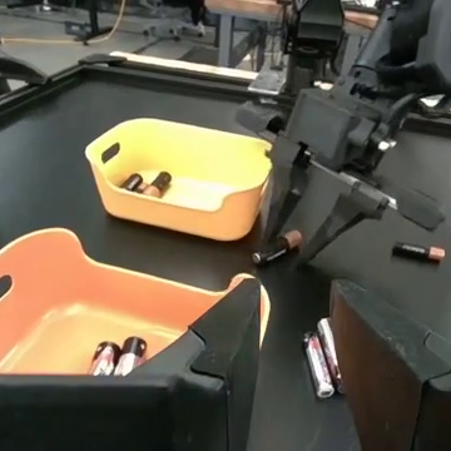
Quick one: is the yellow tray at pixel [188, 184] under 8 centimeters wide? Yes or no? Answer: No.
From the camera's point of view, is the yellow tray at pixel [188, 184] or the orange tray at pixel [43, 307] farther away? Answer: The yellow tray.
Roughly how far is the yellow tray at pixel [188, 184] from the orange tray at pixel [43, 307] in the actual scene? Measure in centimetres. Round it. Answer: 20 centimeters.
